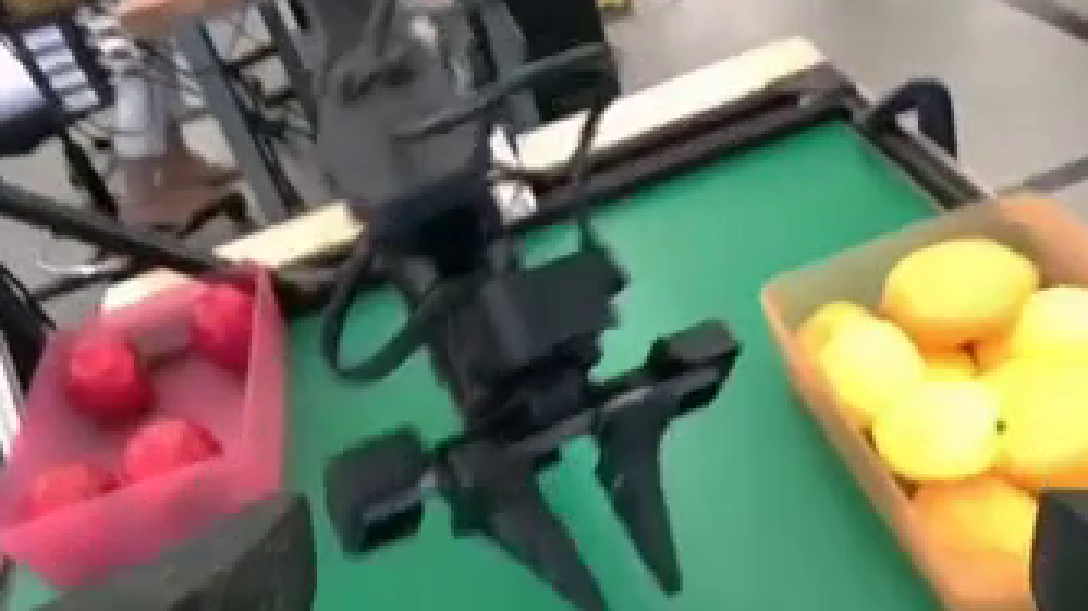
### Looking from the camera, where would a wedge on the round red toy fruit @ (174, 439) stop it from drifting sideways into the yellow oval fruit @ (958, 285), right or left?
Right

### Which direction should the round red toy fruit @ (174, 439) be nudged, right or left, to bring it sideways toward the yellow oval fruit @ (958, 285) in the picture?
Right

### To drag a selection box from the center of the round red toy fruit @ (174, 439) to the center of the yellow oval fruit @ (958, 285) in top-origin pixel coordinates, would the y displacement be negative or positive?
Negative

